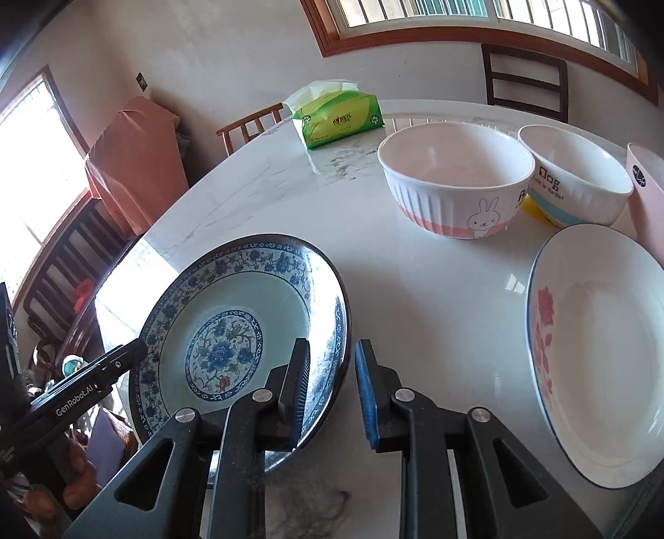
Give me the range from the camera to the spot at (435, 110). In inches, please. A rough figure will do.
14 inches
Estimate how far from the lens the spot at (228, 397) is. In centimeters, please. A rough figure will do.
14 centimeters
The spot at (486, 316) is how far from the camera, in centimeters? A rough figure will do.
13 centimeters
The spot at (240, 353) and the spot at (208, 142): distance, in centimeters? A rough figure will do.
207 centimeters
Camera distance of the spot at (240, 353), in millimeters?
159 millimeters
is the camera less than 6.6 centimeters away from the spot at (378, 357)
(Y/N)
N
